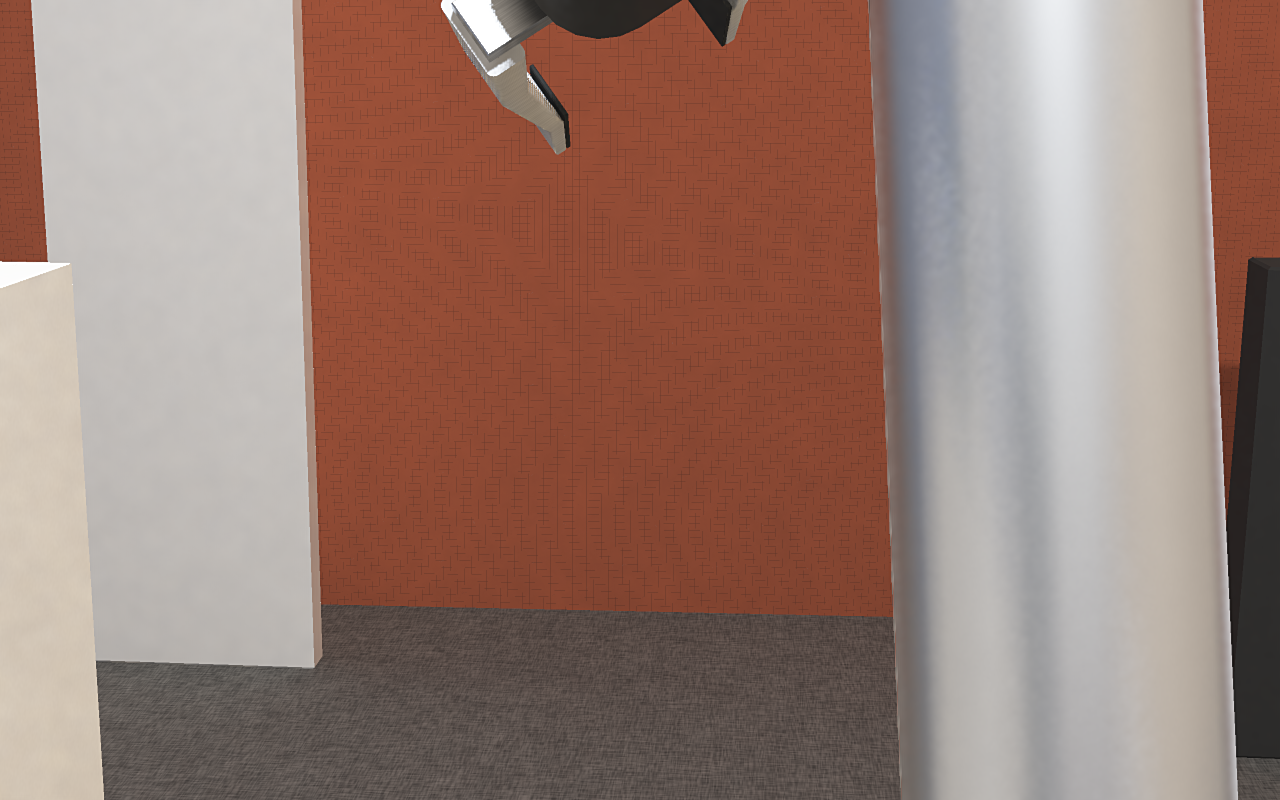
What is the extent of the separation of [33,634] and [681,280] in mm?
2685

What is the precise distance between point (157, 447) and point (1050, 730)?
2.599 m

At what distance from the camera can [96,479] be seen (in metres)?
2.749

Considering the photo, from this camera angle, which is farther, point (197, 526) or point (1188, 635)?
point (197, 526)

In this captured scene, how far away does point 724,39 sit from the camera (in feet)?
1.956

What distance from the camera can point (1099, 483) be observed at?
25.7 centimetres

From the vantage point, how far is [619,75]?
288.0 cm

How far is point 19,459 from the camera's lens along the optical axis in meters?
0.271

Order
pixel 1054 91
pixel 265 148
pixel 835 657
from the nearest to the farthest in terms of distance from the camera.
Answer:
pixel 1054 91
pixel 265 148
pixel 835 657

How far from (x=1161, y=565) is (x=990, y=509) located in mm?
26

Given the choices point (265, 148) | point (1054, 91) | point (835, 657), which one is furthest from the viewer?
point (835, 657)

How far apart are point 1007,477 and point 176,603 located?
2.659 metres

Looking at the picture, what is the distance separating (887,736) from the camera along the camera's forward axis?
8.378 feet

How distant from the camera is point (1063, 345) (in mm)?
257

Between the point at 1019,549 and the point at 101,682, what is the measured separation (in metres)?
2.658

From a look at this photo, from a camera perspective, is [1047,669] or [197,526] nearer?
[1047,669]

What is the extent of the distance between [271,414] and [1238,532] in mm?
1418

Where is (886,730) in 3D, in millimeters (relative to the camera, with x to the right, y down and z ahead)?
(357, 478, 2575)

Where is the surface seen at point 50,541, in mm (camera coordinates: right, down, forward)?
(-94, 23, 284)

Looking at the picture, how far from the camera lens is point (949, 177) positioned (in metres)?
0.264

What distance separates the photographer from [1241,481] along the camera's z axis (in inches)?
96.34

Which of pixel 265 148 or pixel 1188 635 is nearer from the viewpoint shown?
pixel 1188 635

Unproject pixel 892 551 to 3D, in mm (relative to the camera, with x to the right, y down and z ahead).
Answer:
(40, 24, 280)
